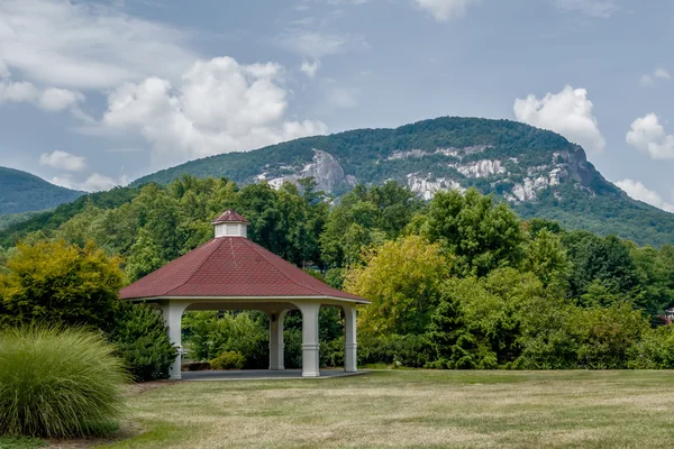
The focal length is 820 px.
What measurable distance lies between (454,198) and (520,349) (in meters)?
18.3

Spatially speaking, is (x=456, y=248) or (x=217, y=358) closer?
(x=217, y=358)

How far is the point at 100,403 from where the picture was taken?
42.7 feet

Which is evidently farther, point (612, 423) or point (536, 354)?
point (536, 354)

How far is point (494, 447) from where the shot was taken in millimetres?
11055

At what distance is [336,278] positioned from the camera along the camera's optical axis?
6431 cm

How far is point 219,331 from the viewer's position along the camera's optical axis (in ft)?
130

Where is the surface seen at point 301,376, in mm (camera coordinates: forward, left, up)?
(27750, 1202, -5172)

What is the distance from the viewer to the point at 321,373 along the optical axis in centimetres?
2988

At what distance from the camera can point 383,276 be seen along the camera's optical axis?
1592 inches

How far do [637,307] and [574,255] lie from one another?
307 inches

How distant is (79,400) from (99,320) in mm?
13123

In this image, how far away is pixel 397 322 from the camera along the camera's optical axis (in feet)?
133

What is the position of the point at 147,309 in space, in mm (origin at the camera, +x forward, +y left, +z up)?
(26375, 6113, -2739)

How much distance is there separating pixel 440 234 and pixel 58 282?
29766 millimetres

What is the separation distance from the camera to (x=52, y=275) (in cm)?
2430

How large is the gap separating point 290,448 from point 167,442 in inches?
83.2

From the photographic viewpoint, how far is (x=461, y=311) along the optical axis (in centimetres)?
3434

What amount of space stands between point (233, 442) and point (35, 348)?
11.3ft

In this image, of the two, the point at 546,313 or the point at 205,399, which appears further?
the point at 546,313

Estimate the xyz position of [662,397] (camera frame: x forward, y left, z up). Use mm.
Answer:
(17016, -6776, -3616)

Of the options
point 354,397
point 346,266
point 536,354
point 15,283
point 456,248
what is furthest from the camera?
point 346,266

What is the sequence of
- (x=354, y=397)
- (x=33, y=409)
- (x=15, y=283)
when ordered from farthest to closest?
1. (x=15, y=283)
2. (x=354, y=397)
3. (x=33, y=409)
